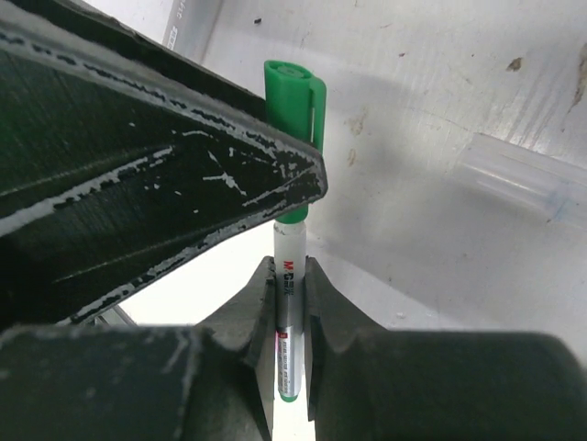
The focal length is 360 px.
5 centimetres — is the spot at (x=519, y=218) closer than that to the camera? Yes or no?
no
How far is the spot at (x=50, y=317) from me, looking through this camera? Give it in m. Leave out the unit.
0.072
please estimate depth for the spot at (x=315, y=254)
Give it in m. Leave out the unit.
0.162
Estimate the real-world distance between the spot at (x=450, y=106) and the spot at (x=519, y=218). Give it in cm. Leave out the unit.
4.1
